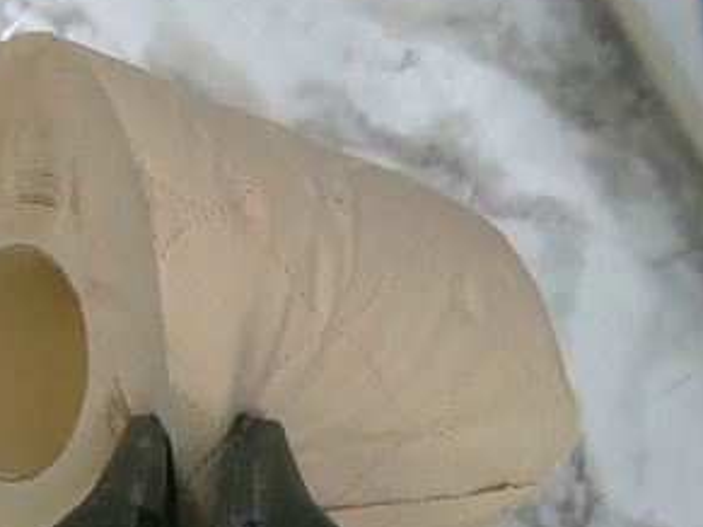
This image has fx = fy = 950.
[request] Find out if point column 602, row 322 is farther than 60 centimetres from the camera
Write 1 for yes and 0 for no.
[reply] 0
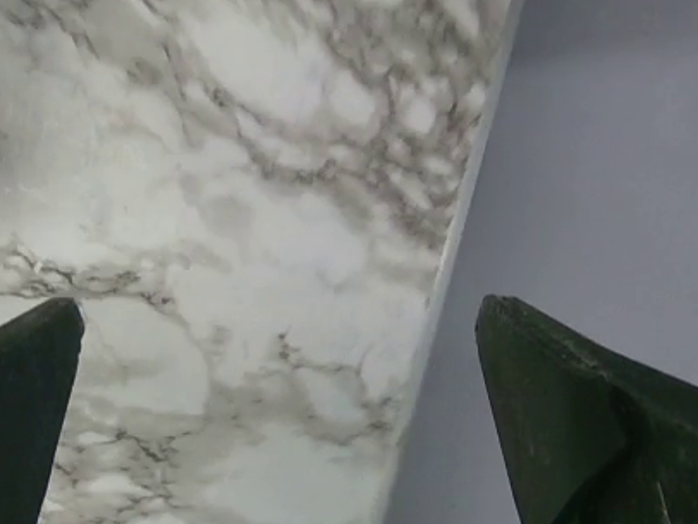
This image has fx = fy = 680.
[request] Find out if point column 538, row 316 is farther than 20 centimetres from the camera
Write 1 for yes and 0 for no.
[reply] 0
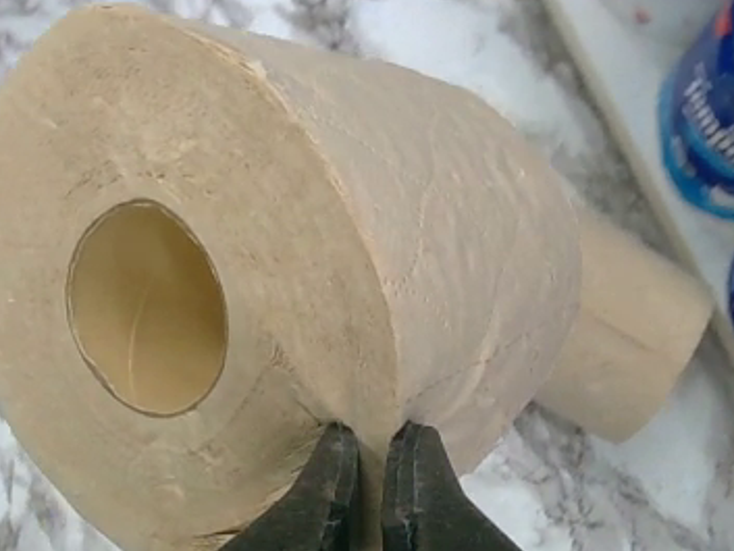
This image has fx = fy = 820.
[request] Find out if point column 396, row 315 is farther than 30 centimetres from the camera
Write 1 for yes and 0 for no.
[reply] 0
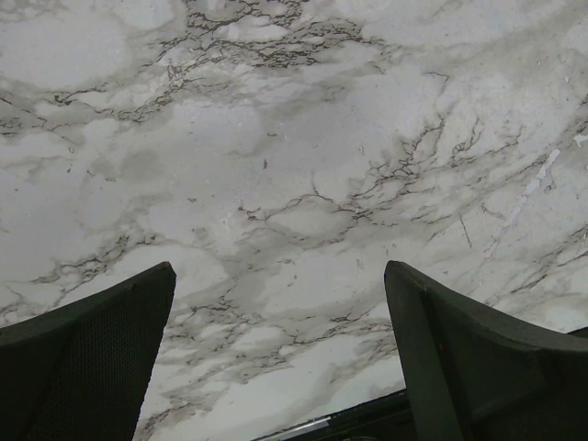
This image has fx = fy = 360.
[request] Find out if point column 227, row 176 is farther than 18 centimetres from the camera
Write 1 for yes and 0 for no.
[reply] 1
